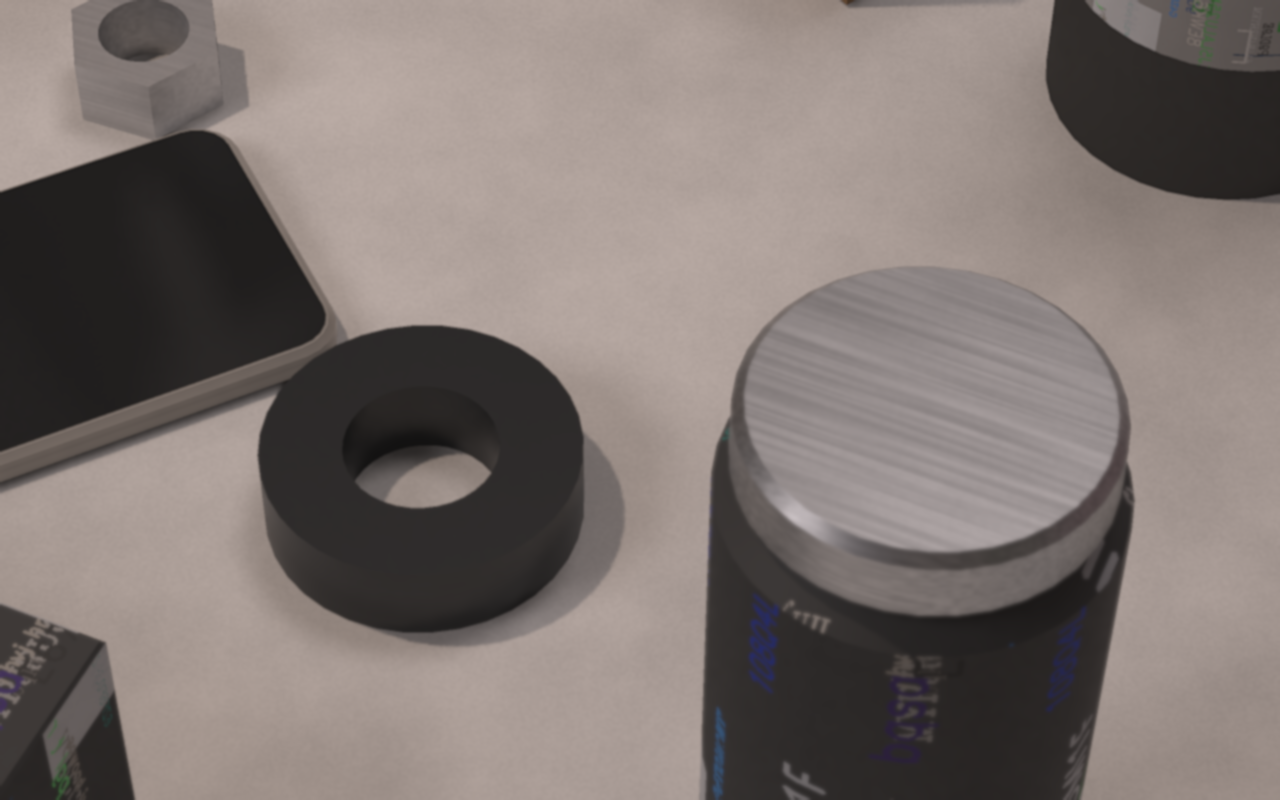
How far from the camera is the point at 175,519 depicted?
703mm

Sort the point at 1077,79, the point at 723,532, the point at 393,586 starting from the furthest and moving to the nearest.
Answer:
1. the point at 1077,79
2. the point at 393,586
3. the point at 723,532

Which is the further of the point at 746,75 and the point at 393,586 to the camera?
the point at 746,75

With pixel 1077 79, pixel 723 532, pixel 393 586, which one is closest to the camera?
pixel 723 532

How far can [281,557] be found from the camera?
691 mm

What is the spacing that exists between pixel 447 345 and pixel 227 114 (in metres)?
0.104

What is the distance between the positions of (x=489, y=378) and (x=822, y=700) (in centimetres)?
18.9

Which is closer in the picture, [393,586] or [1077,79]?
[393,586]

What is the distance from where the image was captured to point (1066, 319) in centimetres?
53.4

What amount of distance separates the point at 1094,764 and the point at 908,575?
0.172 meters

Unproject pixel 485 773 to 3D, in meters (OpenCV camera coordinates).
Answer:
(-0.030, 0.072, 0.662)

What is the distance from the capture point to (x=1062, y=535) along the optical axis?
50.8 cm

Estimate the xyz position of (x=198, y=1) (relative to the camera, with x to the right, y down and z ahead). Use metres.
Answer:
(-0.101, -0.091, 0.779)

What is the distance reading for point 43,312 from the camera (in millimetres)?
729

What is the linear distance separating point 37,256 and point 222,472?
0.228 feet

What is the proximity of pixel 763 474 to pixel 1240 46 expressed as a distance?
25.6 cm

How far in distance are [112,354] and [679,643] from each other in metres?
0.138

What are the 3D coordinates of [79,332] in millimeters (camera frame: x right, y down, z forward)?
(-119, -14, 725)

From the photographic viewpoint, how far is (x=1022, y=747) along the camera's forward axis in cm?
54.2

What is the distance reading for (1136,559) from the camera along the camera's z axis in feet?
2.289

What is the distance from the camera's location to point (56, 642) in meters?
0.599

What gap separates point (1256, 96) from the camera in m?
0.740

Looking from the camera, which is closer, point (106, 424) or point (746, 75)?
point (106, 424)
